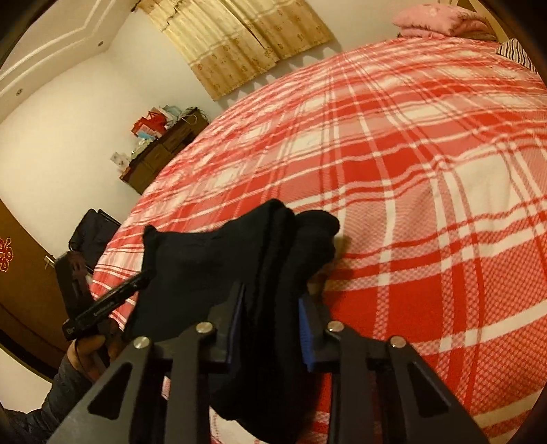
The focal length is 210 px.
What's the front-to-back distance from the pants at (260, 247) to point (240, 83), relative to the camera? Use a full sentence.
The distance from the camera to point (240, 83) exceeds that to the pants at (260, 247) by 181.5 centimetres.
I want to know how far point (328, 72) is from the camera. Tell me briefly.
The camera is separated from point (328, 72) by 57.4 centimetres.
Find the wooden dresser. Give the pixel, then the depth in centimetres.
(164, 147), 188.4 centimetres
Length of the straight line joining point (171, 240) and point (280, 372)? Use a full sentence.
The vector from point (171, 240) to point (280, 372) has a length of 20.9 centimetres.
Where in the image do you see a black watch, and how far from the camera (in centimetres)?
This photo doesn't show any black watch.
